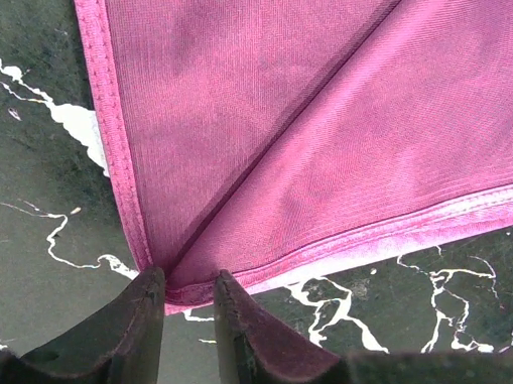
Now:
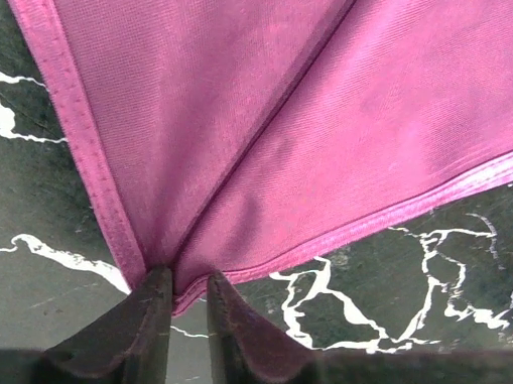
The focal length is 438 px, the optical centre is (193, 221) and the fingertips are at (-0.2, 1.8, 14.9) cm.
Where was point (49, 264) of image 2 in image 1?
[123, 280]
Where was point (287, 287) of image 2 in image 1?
[314, 313]
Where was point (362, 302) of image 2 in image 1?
[377, 330]
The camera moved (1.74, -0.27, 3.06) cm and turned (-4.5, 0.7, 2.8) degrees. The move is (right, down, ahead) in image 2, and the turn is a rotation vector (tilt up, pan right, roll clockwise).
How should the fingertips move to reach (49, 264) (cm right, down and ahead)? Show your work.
In image 1: (123, 280)
Lens distortion: small
Without the rotation = (123, 280) rotated by (4.5, -0.7, -2.8) degrees = (120, 249)
Shift in x = 120 - 49 = 71 px
Pixels from centre = 120 - 193 = -73 px
Depth = (focal length * move right - pixels from centre * move ahead) / shift = (438 * 1.74 - (-73) * 3.06) / 71 = (762.12 - (-223.38)) / 71 = 985.5 / 71 = 13.9 cm
Right of the camera = (x - centre x) * depth / focal length = (49 - 193) * 13.9 / 438 = -4.6 cm
Down from the camera = (y - centre y) * depth / focal length = (264 - 221) * 13.9 / 438 = 1.4 cm
From the fingertips = (right, down, depth) - fingertips = (-4.6, 1.4, 13.9) - (-0.2, 1.8, 14.9) = (-4.4, -0.4, -1.0) cm
Between the fingers? maybe
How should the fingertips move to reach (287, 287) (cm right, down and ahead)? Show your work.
In image 1: (314, 313)
Lens distortion: small
Without the rotation = (314, 313) rotated by (4.5, -0.7, -2.8) degrees = (310, 272)
Shift in x = 310 - 287 = 23 px
Pixels from centre = 310 - 193 = 117 px
Depth = (focal length * move right - pixels from centre * move ahead) / shift = (438 * 1.74 - 117 * 3.06) / 23 = (762.12 - 358.02) / 23 = 404.1 / 23 = 17.6 cm
Right of the camera = (x - centre x) * depth / focal length = (287 - 193) * 17.6 / 438 = 3.8 cm
Down from the camera = (y - centre y) * depth / focal length = (287 - 221) * 17.6 / 438 = 2.7 cm
From the fingertips = (right, down, depth) - fingertips = (3.8, 2.7, 17.6) - (-0.2, 1.8, 14.9) = (4.0, 0.9, 2.7) cm
Between the fingers? no
